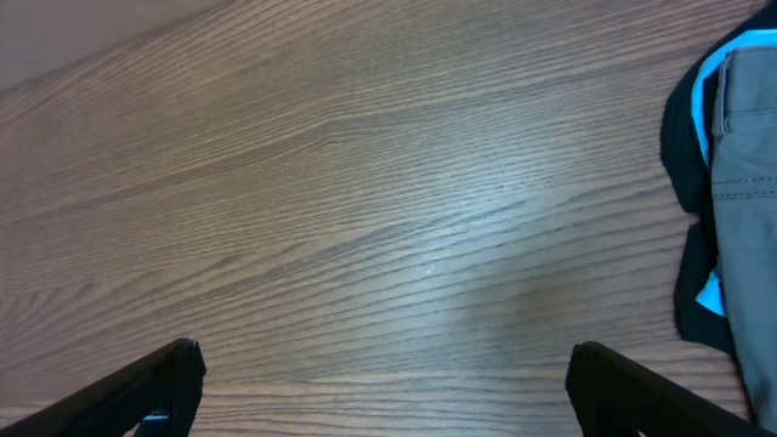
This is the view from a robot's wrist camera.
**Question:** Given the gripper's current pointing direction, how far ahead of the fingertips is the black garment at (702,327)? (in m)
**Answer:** About 0.131 m.

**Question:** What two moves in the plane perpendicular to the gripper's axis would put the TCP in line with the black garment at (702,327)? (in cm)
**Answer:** Right by 20.6 cm, then down by 10.0 cm.

